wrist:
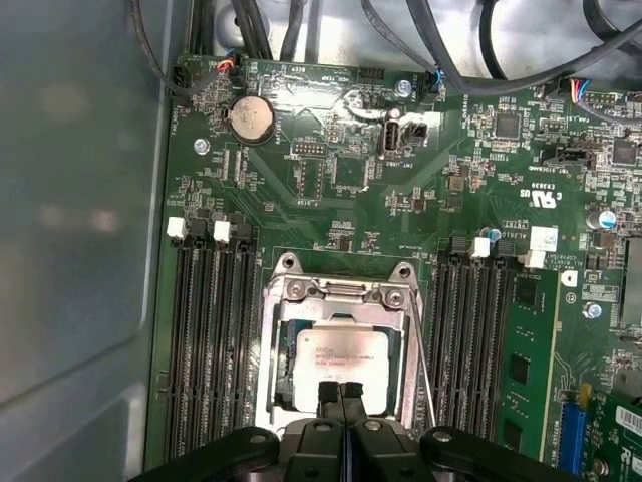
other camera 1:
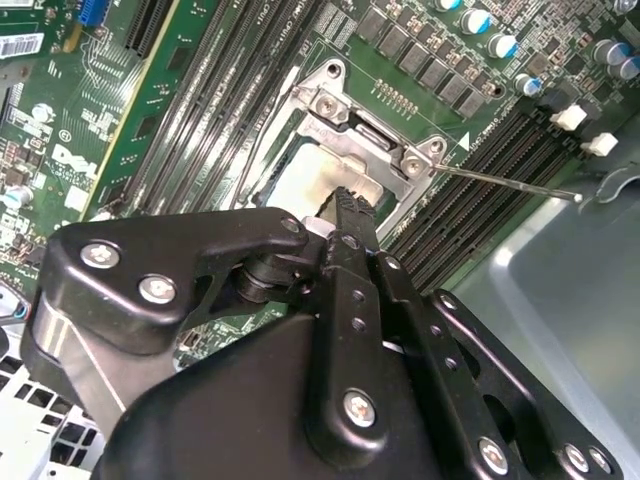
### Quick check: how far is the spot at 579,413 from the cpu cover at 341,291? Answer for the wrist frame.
0.12 meters

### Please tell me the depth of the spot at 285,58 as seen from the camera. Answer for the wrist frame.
0.20 meters

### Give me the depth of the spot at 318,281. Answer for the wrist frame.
0.19 meters

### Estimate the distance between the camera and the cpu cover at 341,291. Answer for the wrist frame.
0.19 meters

